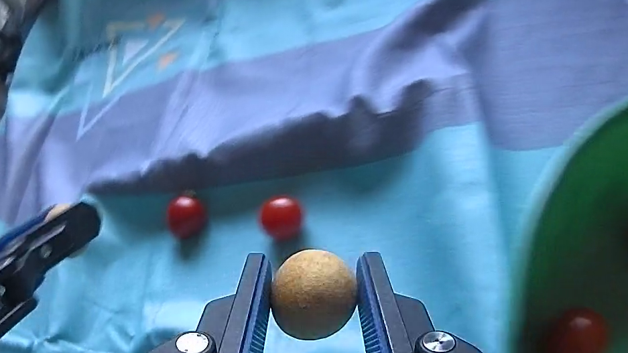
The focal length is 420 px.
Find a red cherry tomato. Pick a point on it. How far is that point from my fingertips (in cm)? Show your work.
Where the fingertips would meet: pixel (317, 273), depth ≈ 12.9 cm
Red cherry tomato: pixel (281, 214), depth ≈ 24.4 cm
Forward = object depth - fingertip depth = 24.4 - 12.9 = 11.5 cm
Right of the fingertips ≈ -2.1 cm
Down from the fingertips ≈ -0.4 cm
Total distance = √(forward² + right² + down²) = √(11.5² + (-2.1)² + (-0.4)²) = 11.7 cm
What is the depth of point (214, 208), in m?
0.29
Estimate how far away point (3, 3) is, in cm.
91.6
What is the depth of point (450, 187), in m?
0.20
